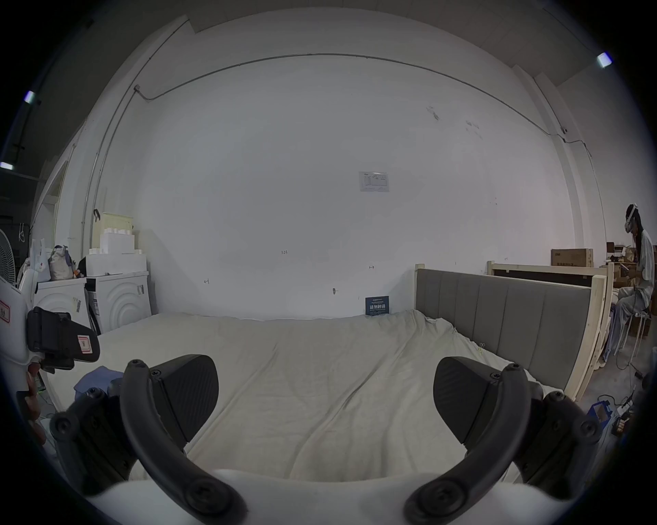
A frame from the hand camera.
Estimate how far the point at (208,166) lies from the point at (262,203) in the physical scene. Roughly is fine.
0.6 m.
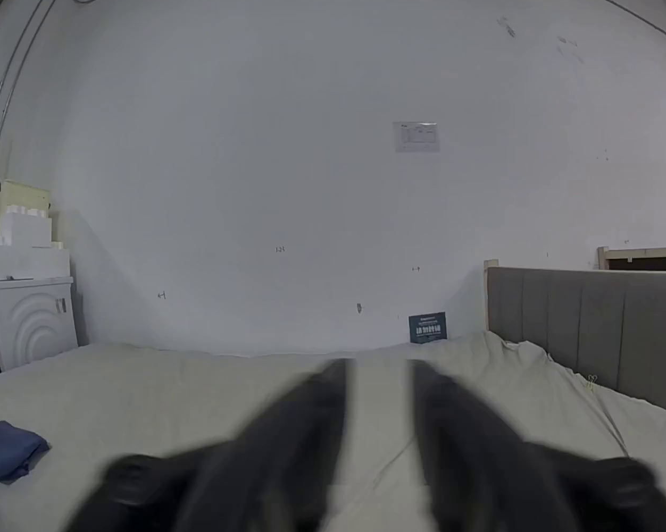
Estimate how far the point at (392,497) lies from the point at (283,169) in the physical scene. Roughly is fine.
1.3 m.
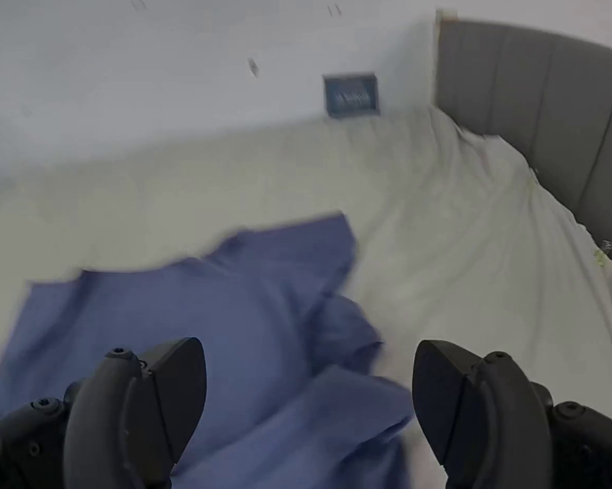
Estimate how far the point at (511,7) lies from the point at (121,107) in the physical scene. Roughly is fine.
1.5 m.
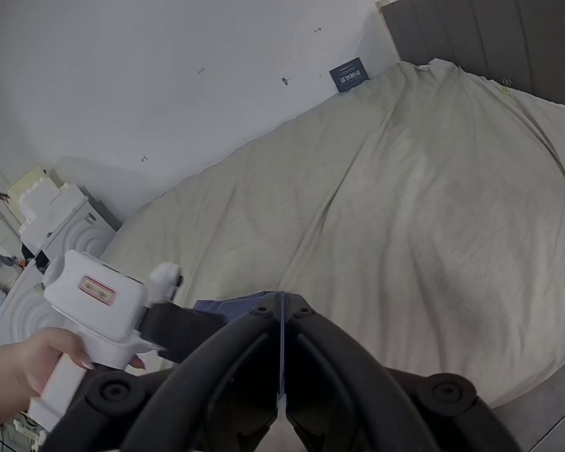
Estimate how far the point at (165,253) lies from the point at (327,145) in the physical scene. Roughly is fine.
0.6 m.
